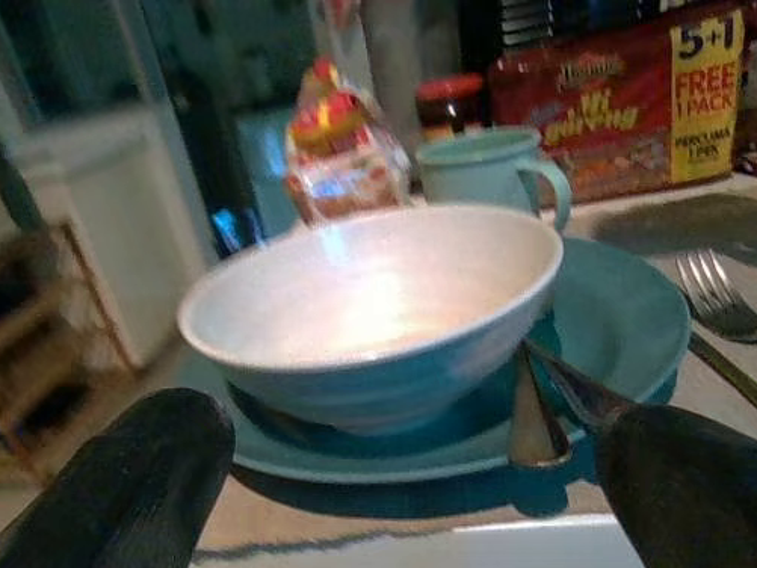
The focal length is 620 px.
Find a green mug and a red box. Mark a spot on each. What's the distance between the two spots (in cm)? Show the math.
Green mug: pixel (490, 171), depth: about 38.1 cm
Red box: pixel (620, 94), depth: about 46.2 cm
Gap in the image plane: about 14.3 cm
Depth gap = 46.2 - 38.1 = 8.1 cm
Straight-line distance = sqrt(gap in the image plane^2 + depth gap^2) = sqrt(14.3^2 + 8.1^2) = 16.4 cm
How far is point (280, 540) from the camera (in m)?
0.225
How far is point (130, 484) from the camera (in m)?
0.070
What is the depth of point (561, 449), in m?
0.190
